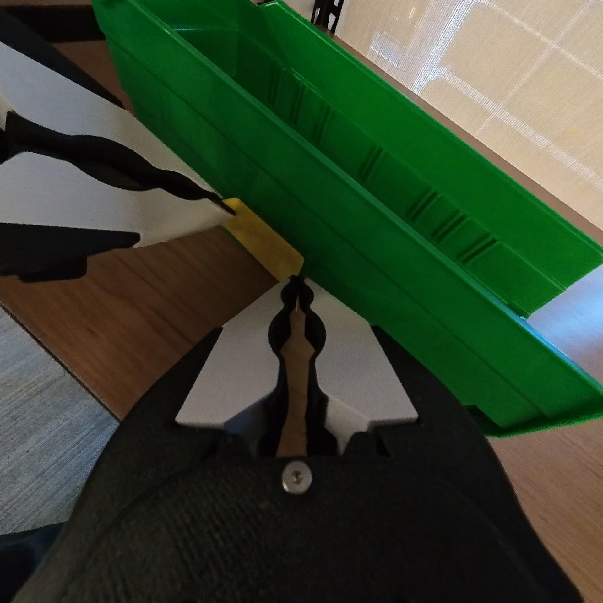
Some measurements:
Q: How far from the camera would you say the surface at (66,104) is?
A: 9.3 centimetres
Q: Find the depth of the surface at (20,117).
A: 8.3 centimetres
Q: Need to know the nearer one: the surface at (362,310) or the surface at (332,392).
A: The surface at (332,392)
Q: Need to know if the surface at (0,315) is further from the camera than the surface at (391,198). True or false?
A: True
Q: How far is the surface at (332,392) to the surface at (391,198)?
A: 15.9 centimetres
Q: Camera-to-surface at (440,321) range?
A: 10.5 centimetres
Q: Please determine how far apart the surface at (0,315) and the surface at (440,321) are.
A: 169.2 centimetres
